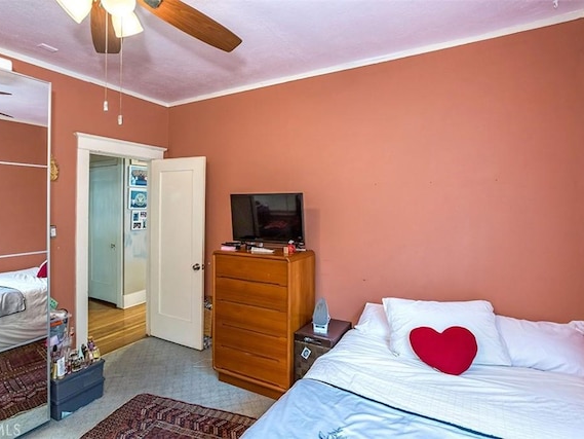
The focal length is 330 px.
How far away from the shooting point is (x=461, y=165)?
250cm

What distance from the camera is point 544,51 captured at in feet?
7.44

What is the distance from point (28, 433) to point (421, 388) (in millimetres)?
2527

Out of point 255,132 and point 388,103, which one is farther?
point 255,132

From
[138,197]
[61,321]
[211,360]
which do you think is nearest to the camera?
[61,321]

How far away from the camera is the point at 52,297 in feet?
9.48

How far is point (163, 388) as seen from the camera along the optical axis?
2.77 m

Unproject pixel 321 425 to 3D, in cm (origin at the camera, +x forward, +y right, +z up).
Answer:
(144, 13, -88)

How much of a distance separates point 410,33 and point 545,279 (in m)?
1.90

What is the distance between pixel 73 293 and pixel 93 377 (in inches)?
34.7

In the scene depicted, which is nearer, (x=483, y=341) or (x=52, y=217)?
(x=483, y=341)

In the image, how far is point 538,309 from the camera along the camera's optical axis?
7.55 ft

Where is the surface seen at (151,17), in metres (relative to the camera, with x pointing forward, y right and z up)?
(2.11, -0.90, 1.29)

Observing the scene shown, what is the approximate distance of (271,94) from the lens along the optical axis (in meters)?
3.24

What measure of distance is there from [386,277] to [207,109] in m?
2.54

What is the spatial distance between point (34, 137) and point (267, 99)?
6.38ft

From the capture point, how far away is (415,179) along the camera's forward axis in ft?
8.67

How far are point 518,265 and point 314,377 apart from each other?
1.61 metres

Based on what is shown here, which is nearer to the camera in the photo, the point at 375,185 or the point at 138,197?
the point at 375,185

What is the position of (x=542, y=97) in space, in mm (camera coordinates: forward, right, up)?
(2276, 1654, 809)

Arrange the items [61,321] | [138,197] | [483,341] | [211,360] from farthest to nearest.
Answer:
[138,197]
[211,360]
[61,321]
[483,341]

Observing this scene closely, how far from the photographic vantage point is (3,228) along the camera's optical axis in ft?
7.41

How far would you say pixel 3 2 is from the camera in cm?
193
